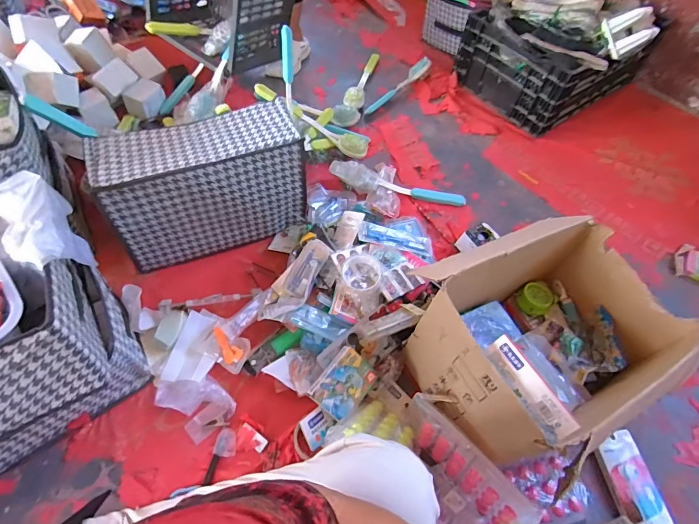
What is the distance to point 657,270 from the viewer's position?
41.78 inches

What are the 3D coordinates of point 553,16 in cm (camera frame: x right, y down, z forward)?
(62.7, -75.5, 122.3)

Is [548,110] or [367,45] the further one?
[367,45]

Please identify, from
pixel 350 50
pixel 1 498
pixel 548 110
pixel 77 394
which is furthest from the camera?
pixel 350 50

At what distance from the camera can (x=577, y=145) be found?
4.241 feet

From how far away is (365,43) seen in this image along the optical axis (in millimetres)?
1551

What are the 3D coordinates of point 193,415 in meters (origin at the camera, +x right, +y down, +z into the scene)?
(-0.296, 0.290, 0.777)

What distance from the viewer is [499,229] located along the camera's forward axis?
3.612ft

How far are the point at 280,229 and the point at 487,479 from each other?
0.673 metres

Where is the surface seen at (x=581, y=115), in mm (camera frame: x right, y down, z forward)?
(776, -490, 1346)

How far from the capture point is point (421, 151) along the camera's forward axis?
1224 millimetres

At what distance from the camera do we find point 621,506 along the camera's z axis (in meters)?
0.736

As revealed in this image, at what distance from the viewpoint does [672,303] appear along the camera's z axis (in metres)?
1.096

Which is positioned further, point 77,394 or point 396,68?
point 396,68

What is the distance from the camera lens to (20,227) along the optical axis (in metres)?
0.599

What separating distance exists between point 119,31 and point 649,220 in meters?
1.845

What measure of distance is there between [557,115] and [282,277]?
0.977 meters

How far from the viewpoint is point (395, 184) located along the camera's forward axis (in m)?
1.152

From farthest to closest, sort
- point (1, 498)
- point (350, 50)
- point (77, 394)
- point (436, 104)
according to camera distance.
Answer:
point (350, 50), point (436, 104), point (1, 498), point (77, 394)

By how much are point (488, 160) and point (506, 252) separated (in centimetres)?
60.9

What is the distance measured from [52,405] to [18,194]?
33.2cm

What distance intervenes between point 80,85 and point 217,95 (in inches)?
15.21

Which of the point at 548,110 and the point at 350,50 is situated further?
the point at 350,50
